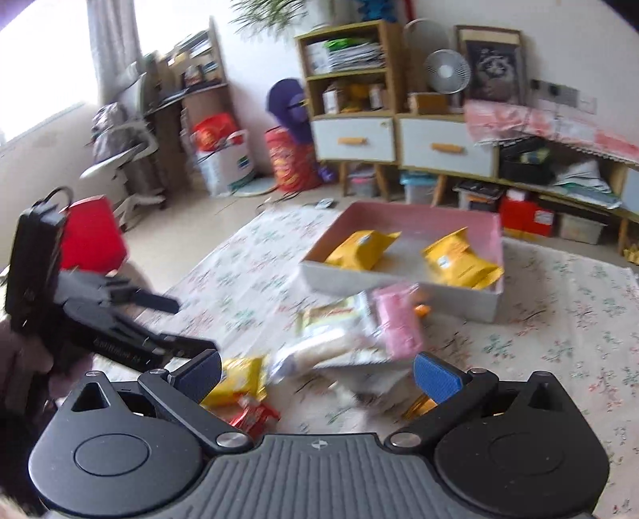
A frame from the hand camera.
Prompt: So is the surface at (385, 30) further from the camera than 1.4 feet, would you say?
Response: yep

Prompt: Do you think the surface at (402, 186) or the surface at (526, 137) is closer to the camera?
Response: the surface at (526, 137)

Prompt: Is the surface at (111, 121) nearer to the camera than the surface at (328, 113), or the other way round?
Response: the surface at (328, 113)

Prompt: Estimate the distance that separates the surface at (328, 113) and the surface at (107, 102).
Response: 5.7 feet

Prompt: How distant is the surface at (385, 30) from the surface at (402, 186)?
Response: 2.3 feet

Prompt: Can you tell how far the surface at (107, 102) is from the camera?
Response: 4.8 feet

